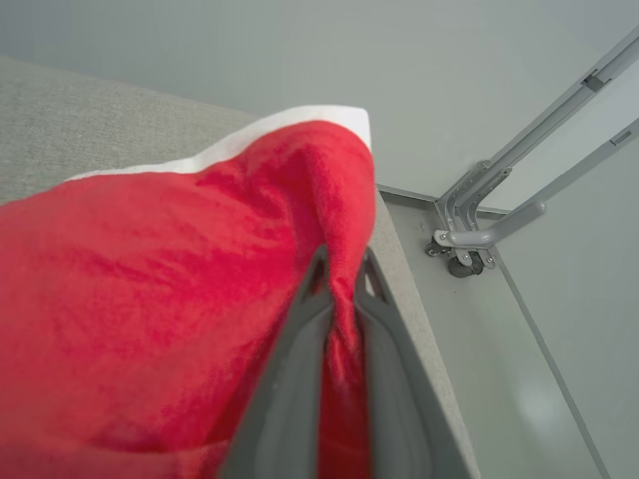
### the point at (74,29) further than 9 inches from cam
yes

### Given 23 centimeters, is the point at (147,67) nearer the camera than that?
no

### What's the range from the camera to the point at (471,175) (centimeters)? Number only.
78

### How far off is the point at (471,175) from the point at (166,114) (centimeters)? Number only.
72

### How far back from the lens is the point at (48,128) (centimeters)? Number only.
20

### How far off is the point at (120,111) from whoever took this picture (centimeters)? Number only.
24

